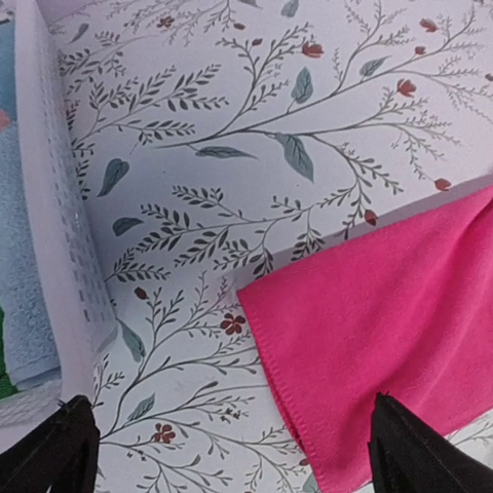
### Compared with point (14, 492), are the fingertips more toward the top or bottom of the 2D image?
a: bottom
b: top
b: top

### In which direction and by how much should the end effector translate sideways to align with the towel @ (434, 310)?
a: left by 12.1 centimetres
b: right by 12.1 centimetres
b: right by 12.1 centimetres

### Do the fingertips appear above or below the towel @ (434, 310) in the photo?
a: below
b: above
a: below

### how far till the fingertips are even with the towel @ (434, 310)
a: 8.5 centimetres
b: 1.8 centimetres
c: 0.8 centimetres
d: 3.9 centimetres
a: 8.5 centimetres

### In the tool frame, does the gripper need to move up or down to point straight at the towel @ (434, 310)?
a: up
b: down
b: down

